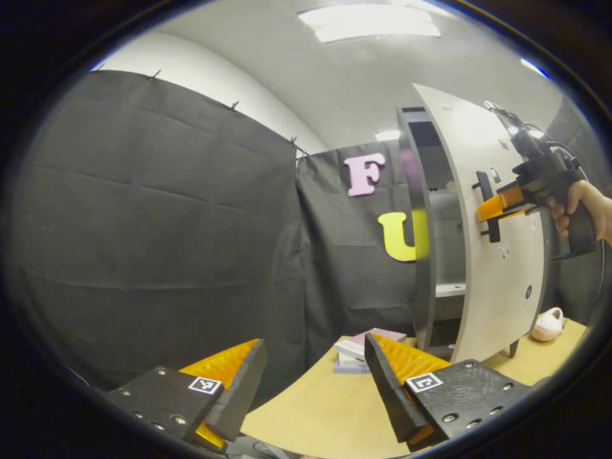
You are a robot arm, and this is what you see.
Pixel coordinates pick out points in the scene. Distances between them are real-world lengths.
The direct distance between the spot at pixel [383, 110] and the spot at pixel [366, 101] works out to 0.300 metres.
The additional distance from the camera to the spot at pixel [383, 110], beyond the spot at pixel [366, 324], is 1.186 metres.
The distance between the lens and the spot at pixel [230, 204] is 0.903 metres.
The distance between the camera and the spot at pixel [349, 140] comes out to 3.020 metres.
